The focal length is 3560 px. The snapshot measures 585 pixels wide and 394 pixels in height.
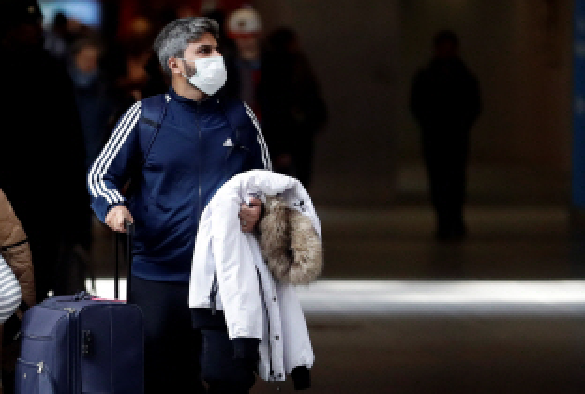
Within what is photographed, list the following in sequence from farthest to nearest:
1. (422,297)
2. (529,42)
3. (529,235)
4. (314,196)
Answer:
(529,42), (314,196), (529,235), (422,297)

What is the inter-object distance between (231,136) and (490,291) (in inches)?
508

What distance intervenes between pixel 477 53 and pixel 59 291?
140 ft

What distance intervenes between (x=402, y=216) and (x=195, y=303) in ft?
83.6

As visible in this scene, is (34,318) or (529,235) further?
(529,235)

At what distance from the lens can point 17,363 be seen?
12.1 meters

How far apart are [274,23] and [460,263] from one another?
552 inches

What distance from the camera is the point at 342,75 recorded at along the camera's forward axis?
4121 centimetres

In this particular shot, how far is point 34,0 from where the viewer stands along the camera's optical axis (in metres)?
16.3

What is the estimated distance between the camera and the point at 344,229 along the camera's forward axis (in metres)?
34.0

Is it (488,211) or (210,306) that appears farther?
(488,211)

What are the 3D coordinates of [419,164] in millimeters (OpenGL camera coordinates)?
(2042, 530, -57485)

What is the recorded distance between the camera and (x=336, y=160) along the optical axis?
136ft

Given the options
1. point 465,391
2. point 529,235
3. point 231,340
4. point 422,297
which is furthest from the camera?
point 529,235

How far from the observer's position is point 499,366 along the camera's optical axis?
19.1 m

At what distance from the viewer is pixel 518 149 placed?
58499mm

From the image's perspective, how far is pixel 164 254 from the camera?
1222 cm

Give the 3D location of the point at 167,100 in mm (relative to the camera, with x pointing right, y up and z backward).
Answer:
(-437, 338, -12458)

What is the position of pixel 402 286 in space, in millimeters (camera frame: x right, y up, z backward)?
(789, -641, -25636)

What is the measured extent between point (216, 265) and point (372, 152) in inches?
1182

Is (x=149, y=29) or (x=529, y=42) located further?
(x=529, y=42)

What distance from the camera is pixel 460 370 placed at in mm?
18810

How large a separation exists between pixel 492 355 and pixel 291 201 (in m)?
7.95
